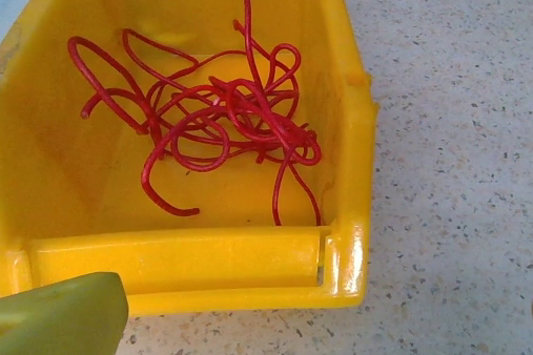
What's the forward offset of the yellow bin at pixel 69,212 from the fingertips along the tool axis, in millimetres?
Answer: Roughly 64 millimetres.
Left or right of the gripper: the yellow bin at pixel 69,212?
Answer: Left.
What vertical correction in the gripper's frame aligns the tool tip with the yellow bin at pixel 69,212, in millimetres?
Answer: 25 millimetres down.
